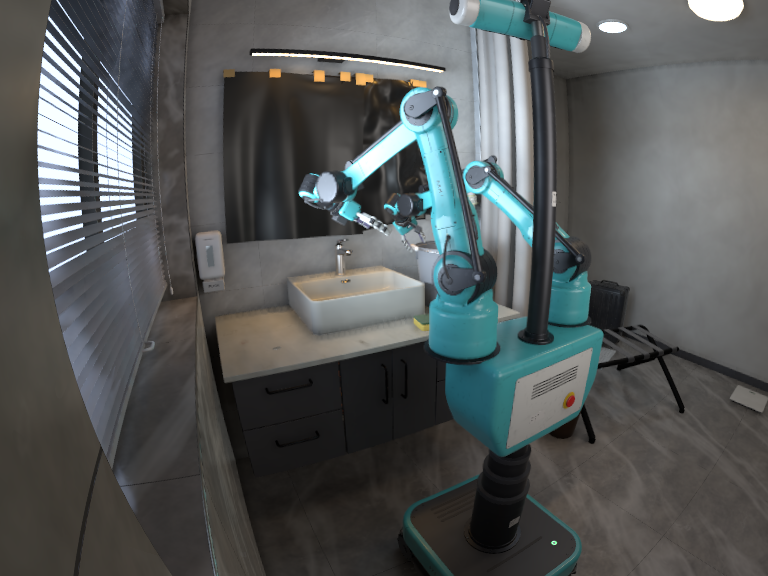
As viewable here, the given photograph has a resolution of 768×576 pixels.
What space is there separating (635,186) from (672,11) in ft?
5.590

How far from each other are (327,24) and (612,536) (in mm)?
2594

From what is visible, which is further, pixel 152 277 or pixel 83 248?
pixel 152 277

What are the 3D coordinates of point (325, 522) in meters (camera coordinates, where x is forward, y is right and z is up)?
(1.398, -0.249, -0.996)

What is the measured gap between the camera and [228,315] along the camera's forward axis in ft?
5.244

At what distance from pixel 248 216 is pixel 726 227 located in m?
3.274

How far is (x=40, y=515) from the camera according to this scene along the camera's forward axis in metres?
0.071

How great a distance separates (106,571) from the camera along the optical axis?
9.8 centimetres

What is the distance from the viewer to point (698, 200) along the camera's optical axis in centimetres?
227.4

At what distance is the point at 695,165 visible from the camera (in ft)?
7.323

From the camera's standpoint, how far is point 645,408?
6.545ft

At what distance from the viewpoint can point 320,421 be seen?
4.242 feet

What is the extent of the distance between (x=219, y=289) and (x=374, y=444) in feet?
2.915

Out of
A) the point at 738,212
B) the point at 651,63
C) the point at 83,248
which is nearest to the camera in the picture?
the point at 83,248

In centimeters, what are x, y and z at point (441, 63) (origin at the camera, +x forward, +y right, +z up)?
(178.0, 30.7, 119.9)

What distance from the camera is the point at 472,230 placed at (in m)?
0.668

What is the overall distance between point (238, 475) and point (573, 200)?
370.0 centimetres

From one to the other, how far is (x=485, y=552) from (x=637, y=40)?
10.411ft

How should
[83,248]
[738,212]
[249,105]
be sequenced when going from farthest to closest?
1. [738,212]
2. [249,105]
3. [83,248]

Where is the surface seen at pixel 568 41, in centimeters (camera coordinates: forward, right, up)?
(71.1, 44.5, 59.5)

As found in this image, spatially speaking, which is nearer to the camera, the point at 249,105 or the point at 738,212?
the point at 249,105

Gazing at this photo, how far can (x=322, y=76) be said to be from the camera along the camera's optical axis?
149.9 cm

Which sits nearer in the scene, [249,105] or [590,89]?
[249,105]
